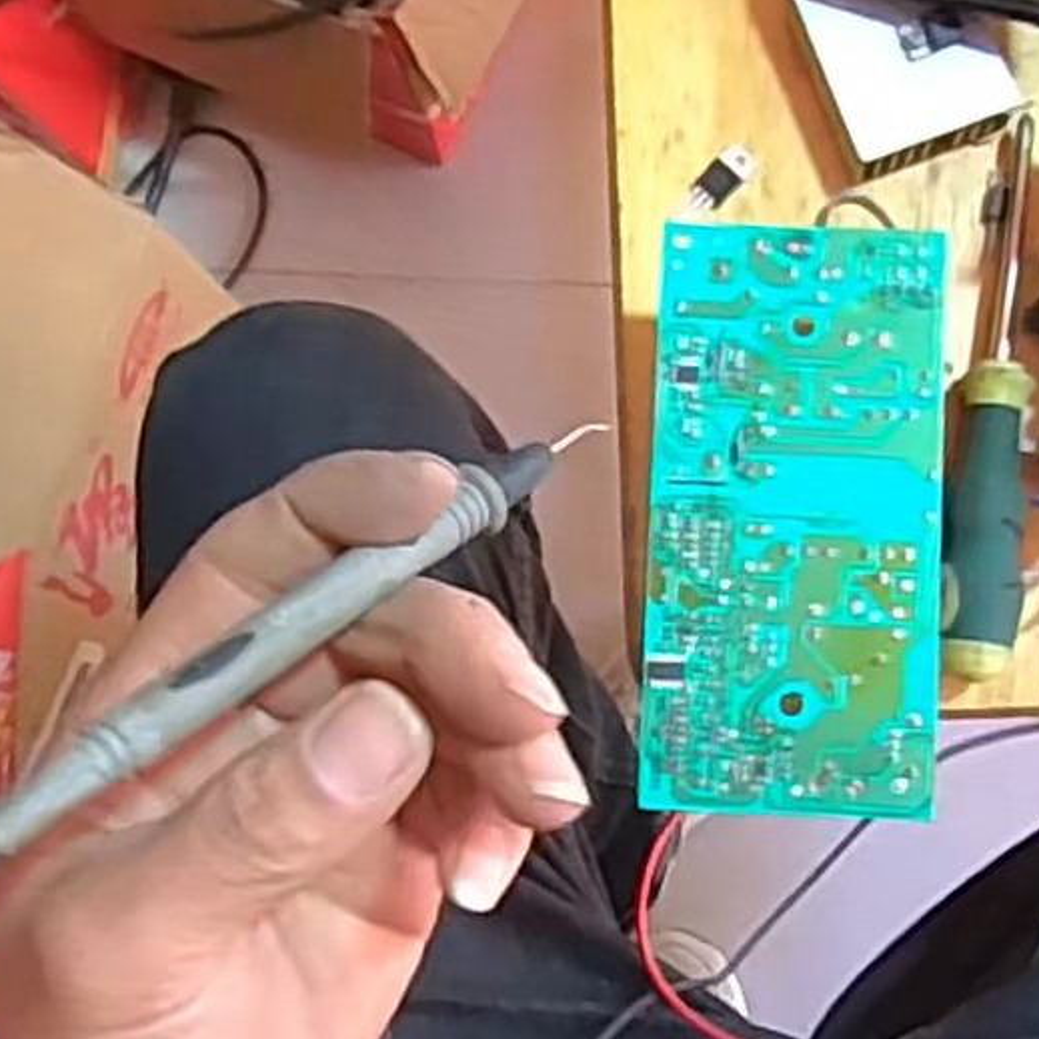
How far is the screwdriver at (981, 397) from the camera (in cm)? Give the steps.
Opposite edges: (1012, 120), (984, 682)
Actual span across the view ≈ 15.2 cm
Span in pixels = sqrt((1012 - 984)^2 + (682 - 120)^2) = 563 px
Focal length ≈ 1360 px
Depth = focal length * actual span / span in pixels = 1360 * 15.2 / 563 = 36.7 cm
